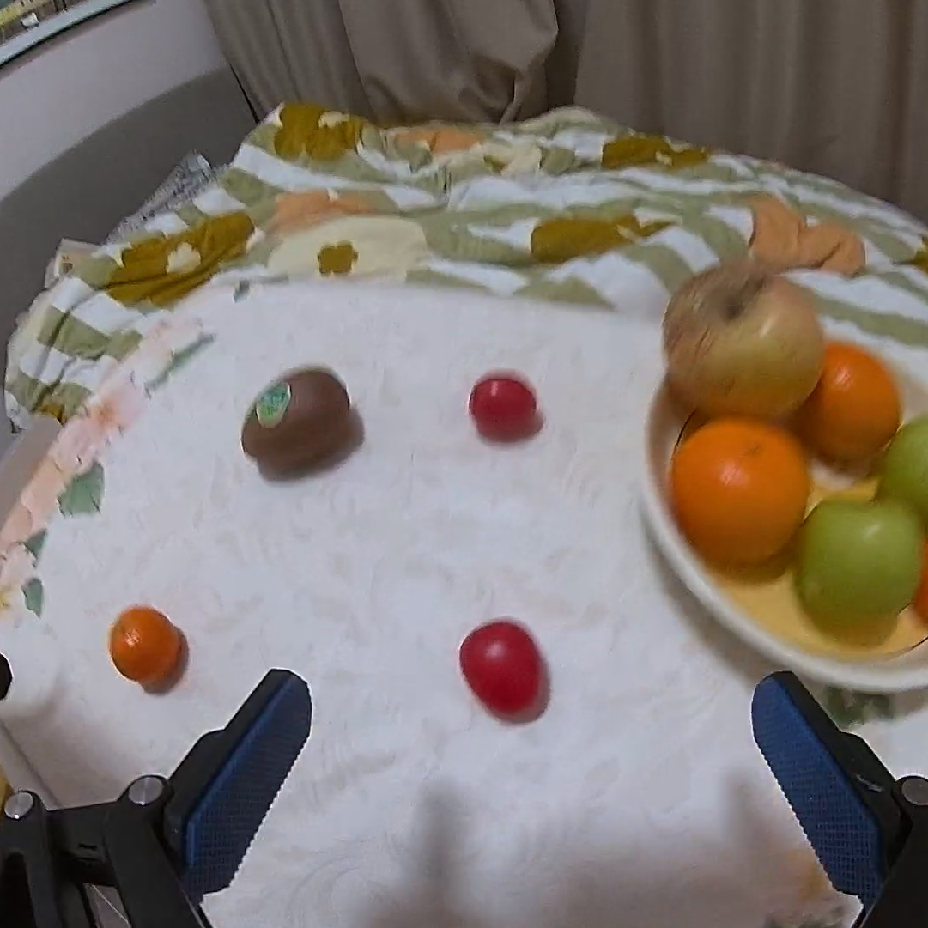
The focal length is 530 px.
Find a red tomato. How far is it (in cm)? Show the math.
Location: (500, 657)
Endpoints: (482, 625), (525, 711)
Size in pixels = √((525 - 482)² + (711 - 625)²) = 96 px
True size ≈ 3.4 cm
Distance from the camera = focal length · true size / size in pixels = 530 · 3.4 / 96 = 18.8 cm
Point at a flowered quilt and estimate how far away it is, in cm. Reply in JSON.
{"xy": [571, 208], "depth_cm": 73.8}
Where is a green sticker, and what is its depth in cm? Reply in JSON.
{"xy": [270, 405], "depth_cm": 23.6}
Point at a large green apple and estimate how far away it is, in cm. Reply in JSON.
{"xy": [858, 548], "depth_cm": 15.9}
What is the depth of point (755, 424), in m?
0.19
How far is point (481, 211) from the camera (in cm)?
74.4
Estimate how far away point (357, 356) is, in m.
0.31
